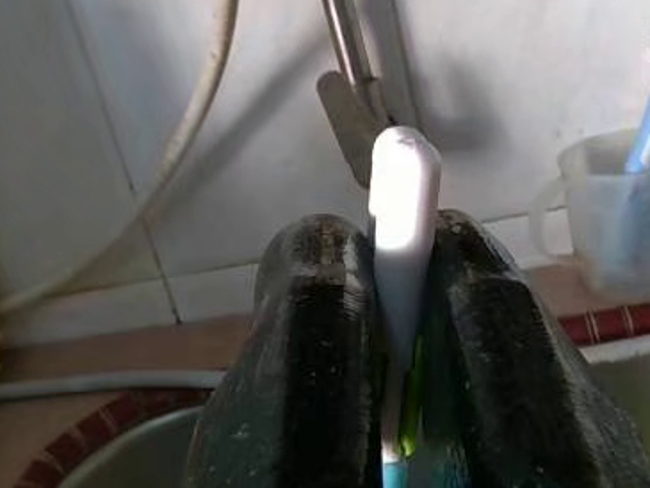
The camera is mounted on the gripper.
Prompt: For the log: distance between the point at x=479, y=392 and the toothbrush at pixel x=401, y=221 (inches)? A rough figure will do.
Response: 1 inch

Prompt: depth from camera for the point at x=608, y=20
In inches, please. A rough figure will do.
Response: 15 inches

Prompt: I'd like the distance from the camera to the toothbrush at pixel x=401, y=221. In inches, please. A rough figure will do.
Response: 3 inches

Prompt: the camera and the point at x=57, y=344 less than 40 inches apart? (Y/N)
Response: Y

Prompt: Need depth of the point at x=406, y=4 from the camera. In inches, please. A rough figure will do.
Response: 16 inches

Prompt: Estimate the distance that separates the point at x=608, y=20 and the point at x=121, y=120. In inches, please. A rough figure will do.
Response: 12 inches

